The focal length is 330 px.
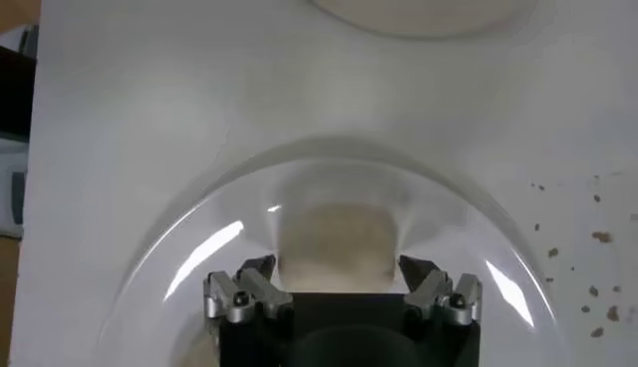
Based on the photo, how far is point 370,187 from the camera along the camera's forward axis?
0.24 metres

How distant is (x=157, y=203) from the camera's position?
0.833 feet

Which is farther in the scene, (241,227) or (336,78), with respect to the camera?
(336,78)

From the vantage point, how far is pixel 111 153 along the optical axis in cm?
25.9

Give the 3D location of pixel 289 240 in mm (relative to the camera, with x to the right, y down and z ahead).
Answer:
(-24, 39, 244)

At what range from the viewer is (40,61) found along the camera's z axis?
0.27 meters

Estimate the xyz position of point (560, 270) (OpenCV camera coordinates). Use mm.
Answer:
(184, 64, 253)

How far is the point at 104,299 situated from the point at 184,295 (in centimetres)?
6.5

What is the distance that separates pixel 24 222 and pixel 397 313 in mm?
282

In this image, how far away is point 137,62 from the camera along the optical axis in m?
0.27

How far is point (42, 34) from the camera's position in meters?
0.27

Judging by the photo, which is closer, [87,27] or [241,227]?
[241,227]

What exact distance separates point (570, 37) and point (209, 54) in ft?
1.00

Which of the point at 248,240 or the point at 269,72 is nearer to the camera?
the point at 248,240

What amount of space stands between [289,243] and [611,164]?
10.43 inches

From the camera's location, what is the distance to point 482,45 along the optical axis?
27.6 centimetres

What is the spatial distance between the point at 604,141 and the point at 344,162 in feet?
0.71

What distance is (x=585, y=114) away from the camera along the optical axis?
269mm

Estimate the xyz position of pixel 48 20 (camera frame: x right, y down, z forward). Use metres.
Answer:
(-0.229, -0.139, 0.275)

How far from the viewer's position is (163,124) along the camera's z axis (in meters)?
0.26

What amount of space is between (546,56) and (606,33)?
0.06m
